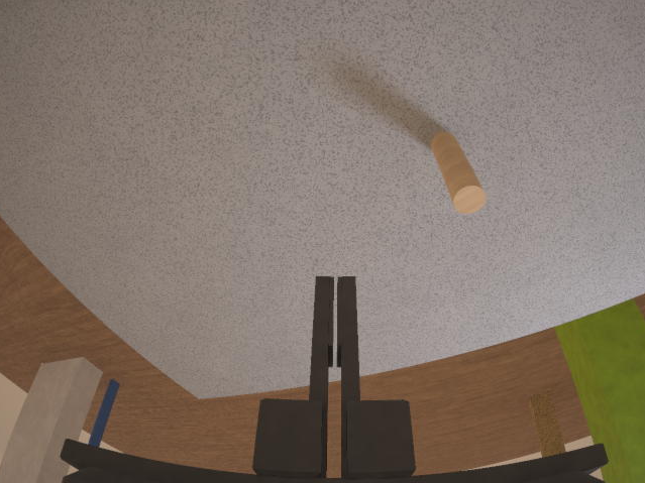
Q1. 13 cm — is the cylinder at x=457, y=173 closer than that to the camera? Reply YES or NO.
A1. NO

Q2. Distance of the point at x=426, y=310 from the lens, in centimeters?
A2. approx. 34.2 cm

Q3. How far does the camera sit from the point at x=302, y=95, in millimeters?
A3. approx. 218 mm

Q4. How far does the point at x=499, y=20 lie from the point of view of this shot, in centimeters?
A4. approx. 17.6 cm

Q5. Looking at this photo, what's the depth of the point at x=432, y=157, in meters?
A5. approx. 0.240 m

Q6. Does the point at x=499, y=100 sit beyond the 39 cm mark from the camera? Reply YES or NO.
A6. NO

